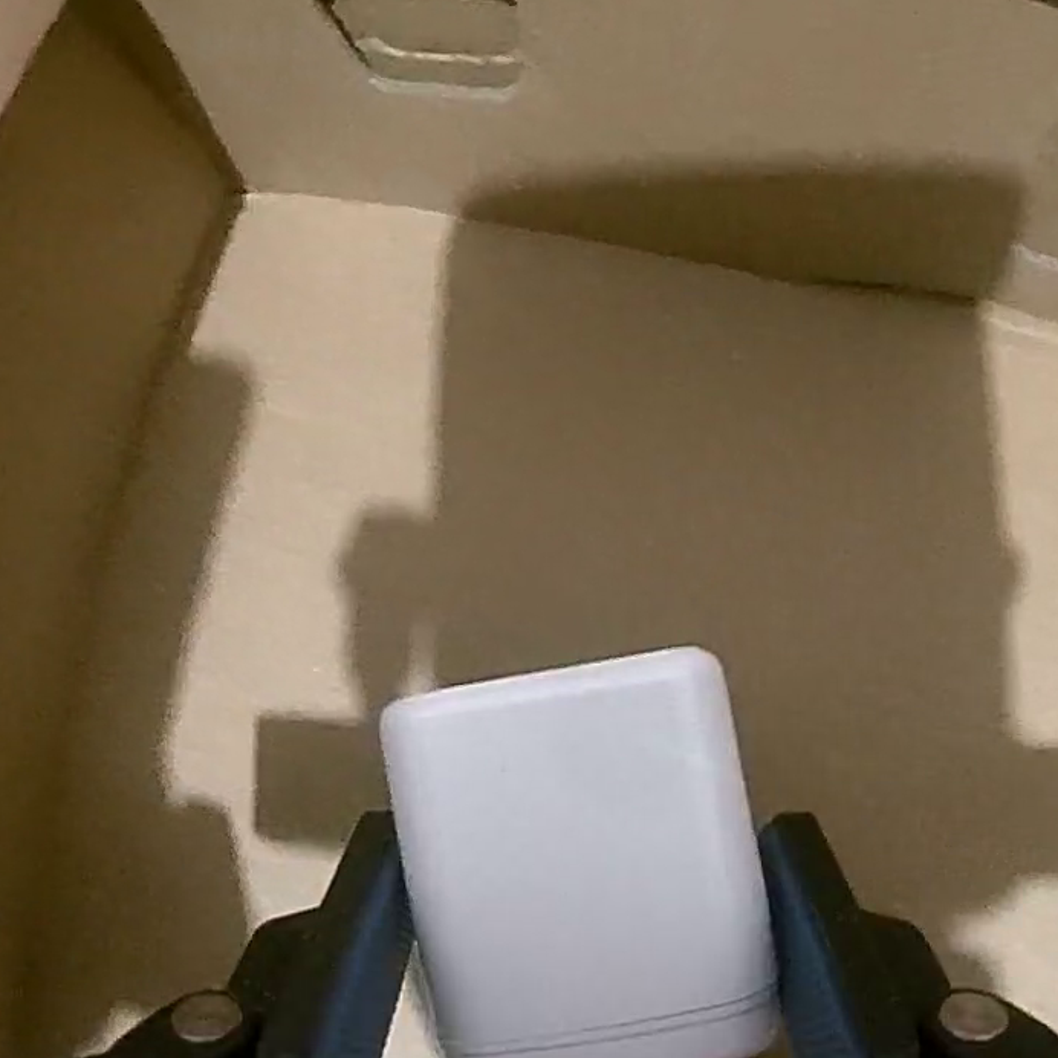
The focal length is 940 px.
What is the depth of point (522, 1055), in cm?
10.3
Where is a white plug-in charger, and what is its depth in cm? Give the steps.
Pixel: (577, 841)
Opposite edges: (414, 908), (755, 848)
Apparent span = sqrt((755 - 414)**2 + (908 - 848)**2) = 346 px
True span ~ 4.1 cm
Depth = focal length * true span / apparent span = 940 * 4.1 / 346 = 11.1 cm
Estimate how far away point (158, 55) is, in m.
0.12
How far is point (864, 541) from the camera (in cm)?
14.6
